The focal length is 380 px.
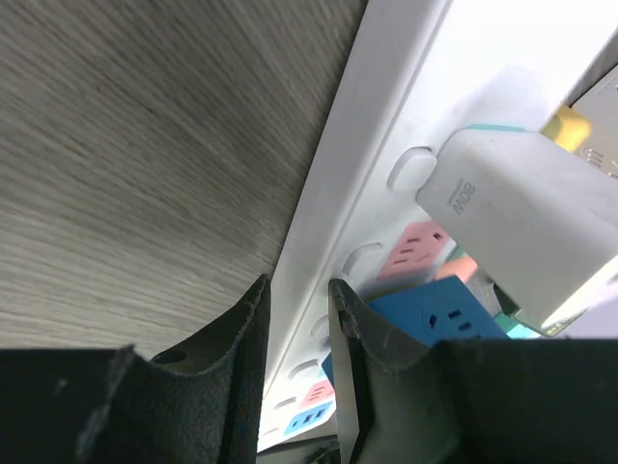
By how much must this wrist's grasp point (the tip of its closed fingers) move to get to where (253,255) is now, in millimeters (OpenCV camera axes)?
(-21, -9, 13)

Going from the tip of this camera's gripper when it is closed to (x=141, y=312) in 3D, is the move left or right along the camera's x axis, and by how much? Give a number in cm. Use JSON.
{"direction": "left", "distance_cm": 6.3}

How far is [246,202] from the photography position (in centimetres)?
13.8

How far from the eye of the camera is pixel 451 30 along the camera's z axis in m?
0.093

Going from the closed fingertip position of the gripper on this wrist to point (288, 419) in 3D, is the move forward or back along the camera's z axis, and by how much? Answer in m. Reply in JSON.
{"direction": "forward", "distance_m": 0.096}

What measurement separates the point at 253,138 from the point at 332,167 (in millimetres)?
28

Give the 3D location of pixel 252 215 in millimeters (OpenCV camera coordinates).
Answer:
(-22, -7, 144)

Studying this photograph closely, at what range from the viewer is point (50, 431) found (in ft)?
0.097

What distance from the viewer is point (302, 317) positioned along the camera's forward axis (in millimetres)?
162

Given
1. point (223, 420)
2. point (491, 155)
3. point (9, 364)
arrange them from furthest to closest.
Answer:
point (491, 155)
point (223, 420)
point (9, 364)

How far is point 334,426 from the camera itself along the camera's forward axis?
0.523 metres

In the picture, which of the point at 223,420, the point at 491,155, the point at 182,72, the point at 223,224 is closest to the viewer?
the point at 223,420

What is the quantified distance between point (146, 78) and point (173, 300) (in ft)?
0.302

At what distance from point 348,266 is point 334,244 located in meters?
0.016

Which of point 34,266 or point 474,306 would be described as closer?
point 34,266

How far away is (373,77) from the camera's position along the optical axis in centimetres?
10.8

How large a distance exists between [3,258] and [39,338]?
0.041m

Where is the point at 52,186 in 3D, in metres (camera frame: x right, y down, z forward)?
(-0.067, -0.012, 0.097)

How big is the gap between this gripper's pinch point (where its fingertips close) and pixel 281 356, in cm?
5.1

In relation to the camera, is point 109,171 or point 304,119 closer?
point 109,171

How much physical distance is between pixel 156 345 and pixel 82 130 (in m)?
0.110

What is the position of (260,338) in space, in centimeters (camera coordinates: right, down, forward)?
(-1.4, 2.9, 10.6)

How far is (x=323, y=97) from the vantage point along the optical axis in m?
0.123

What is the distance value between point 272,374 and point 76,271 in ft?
0.349

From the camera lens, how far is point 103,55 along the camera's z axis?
8.3 centimetres

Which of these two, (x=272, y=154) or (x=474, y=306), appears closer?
(x=272, y=154)

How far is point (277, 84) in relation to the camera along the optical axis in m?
0.111
